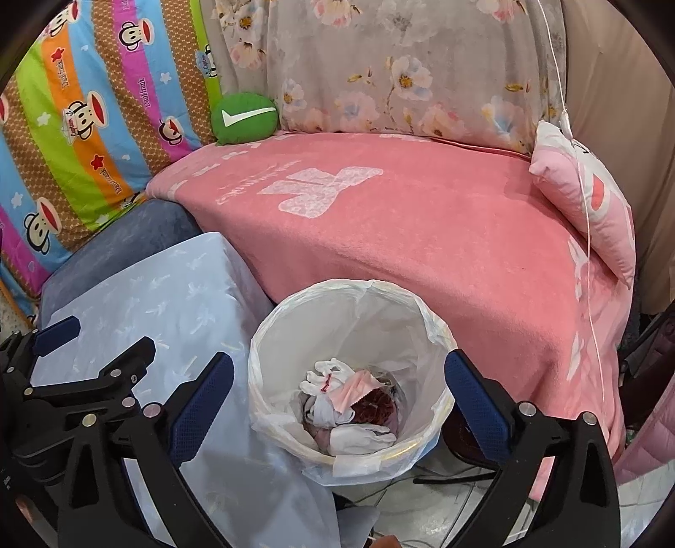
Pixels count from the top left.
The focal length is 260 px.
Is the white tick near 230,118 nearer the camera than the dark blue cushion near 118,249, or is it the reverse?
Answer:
The dark blue cushion
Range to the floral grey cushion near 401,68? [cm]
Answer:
64 cm
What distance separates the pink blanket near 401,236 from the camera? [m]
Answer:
0.40 m
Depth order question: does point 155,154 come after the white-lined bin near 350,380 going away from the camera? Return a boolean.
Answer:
True
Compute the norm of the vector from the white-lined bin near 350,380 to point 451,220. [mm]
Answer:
327 mm
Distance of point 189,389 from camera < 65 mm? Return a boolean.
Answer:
False
